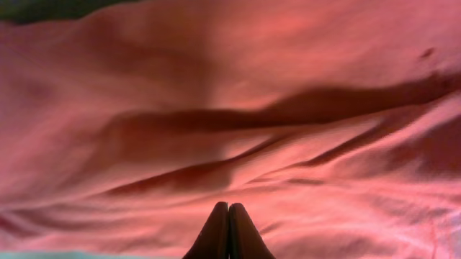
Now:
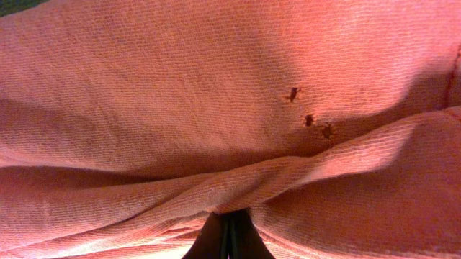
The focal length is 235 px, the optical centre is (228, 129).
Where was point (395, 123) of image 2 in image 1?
out of view
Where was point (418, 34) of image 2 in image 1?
out of view
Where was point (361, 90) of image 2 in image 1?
out of view
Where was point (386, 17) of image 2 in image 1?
out of view
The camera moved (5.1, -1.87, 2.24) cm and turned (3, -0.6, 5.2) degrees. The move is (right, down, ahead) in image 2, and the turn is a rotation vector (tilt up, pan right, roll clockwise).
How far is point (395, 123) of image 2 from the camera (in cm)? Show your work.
Same point in image 1: out of view, so can't triangulate
Depth ~ 7.3 cm
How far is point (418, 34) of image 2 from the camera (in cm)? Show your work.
Same point in image 1: out of view, so can't triangulate
Depth ~ 6.4 cm
